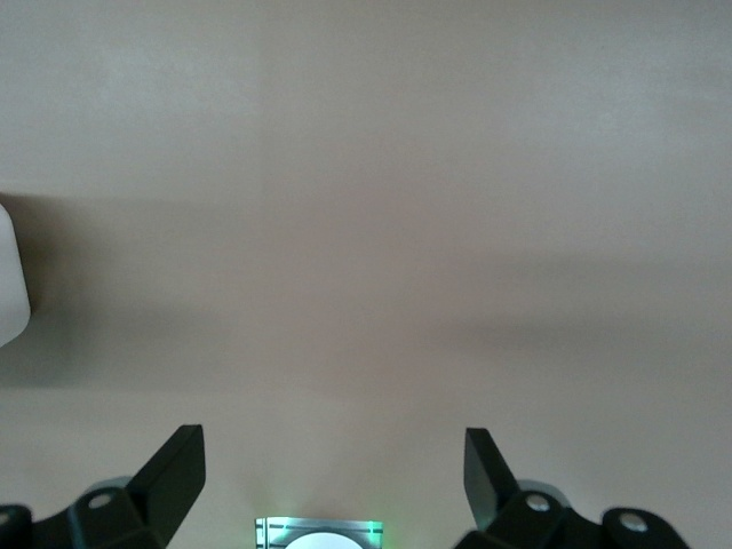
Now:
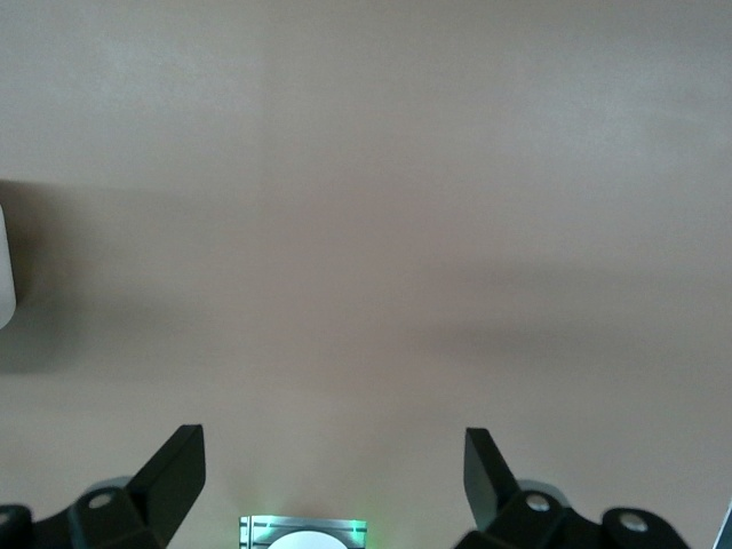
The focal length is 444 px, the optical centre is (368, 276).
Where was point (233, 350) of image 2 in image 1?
[243, 353]
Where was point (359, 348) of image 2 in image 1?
[369, 347]
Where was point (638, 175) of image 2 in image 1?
[653, 160]
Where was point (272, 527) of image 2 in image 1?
[289, 529]
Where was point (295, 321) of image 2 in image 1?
[303, 323]
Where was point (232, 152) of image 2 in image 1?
[233, 154]
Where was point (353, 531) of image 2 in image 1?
[370, 532]
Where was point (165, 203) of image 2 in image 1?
[168, 207]
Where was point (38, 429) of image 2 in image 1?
[56, 435]
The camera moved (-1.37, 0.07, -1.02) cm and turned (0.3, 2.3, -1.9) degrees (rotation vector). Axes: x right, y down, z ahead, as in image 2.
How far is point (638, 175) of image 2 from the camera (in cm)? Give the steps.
Same point in image 1: (653, 160)
Lens distortion: small
With the camera's turn undone = (653, 160) rotated by (-0.3, -2.3, 1.9) degrees = (632, 174)
Shift in x = 632 - 638 = -6 px, too small to triangulate
Depth ≈ 54.6 cm
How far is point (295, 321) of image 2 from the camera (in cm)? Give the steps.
Same point in image 1: (303, 323)
Lens distortion: small
With the camera's turn undone = (303, 323) rotated by (-0.3, -2.3, 1.9) degrees = (283, 323)
Shift in x = 283 - 295 = -12 px
Pixels from centre = 283 - 368 = -85 px
Depth = (focal length × move right - pixels from centre × move ahead) / shift = (444 × (-1.37) - (-85) × (-1.02)) / (-12) = (-608.28 - 86.7) / (-12) = -694.98 / (-12) = 57.9 cm
